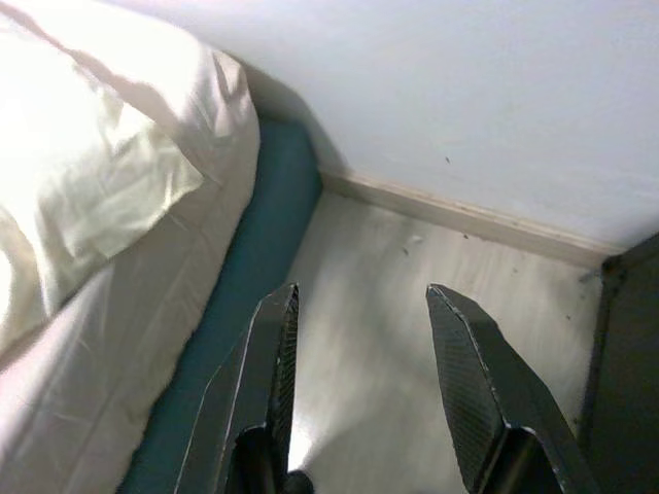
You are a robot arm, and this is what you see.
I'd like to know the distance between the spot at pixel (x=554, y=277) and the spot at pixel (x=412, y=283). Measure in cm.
23.1
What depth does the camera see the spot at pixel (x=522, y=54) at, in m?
0.366
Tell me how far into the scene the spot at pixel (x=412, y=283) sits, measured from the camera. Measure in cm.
72.8
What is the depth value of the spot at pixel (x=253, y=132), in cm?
51.2
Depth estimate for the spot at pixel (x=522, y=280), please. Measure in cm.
69.4
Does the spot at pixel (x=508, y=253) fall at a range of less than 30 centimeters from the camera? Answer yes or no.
No
